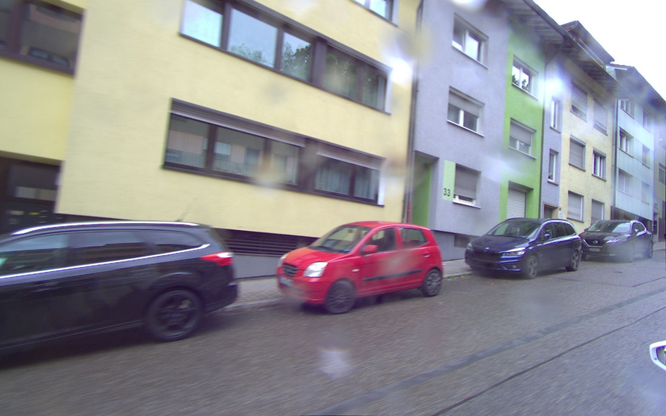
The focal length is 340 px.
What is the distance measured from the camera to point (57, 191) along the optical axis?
605 centimetres

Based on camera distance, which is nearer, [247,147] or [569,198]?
[247,147]

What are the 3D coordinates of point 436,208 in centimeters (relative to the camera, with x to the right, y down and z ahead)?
(354, -8, 1192)

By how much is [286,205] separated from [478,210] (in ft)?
27.2

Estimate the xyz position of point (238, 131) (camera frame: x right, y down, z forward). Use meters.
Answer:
(-2.43, -1.90, 8.55)

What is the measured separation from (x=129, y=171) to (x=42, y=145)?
1452 millimetres

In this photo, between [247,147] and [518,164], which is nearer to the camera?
[247,147]

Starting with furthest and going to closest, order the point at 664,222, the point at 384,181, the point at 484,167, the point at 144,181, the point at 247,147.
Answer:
the point at 664,222
the point at 484,167
the point at 384,181
the point at 247,147
the point at 144,181

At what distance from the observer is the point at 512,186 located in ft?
50.9

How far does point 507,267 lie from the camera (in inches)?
359

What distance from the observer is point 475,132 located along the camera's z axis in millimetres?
13193

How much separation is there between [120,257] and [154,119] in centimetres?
381

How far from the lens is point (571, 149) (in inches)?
735

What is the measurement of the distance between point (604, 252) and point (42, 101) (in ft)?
58.3

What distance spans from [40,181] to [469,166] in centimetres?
1281

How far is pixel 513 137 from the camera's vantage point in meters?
15.4

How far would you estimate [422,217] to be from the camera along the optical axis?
12125mm

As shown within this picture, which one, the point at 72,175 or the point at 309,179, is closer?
the point at 72,175

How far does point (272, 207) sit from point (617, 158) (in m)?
24.1

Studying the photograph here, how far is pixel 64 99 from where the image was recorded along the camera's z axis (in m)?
6.42

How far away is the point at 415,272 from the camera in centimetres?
679

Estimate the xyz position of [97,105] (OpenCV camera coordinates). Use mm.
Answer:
(-4439, -1880, 6370)

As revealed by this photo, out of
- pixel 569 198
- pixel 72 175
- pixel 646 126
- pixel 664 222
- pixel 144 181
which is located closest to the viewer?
pixel 72 175
